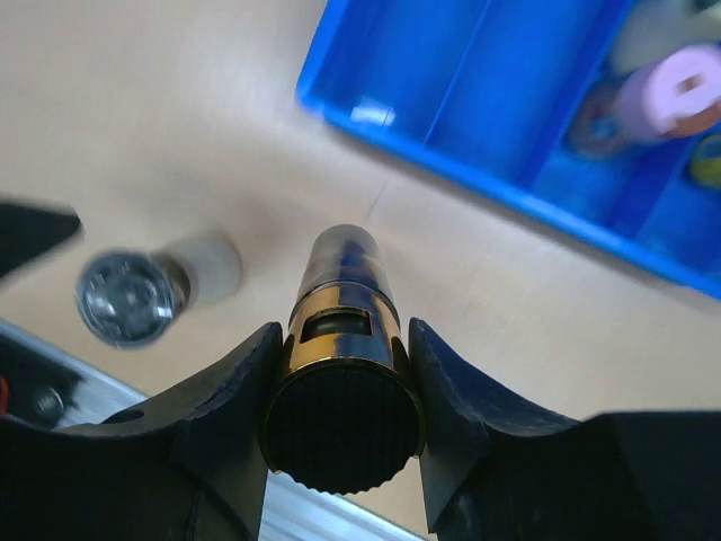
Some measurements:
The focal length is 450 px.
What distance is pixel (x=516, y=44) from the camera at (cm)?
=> Its depth is about 34.4 centimetres.
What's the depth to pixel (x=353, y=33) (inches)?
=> It's 12.4 inches away.
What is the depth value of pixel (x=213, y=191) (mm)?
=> 384 millimetres.
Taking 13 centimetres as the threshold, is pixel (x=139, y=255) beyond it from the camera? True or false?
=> True
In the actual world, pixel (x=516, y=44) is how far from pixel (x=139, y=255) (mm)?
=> Best guess: 314 millimetres.
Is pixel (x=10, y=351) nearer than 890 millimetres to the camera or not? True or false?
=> True
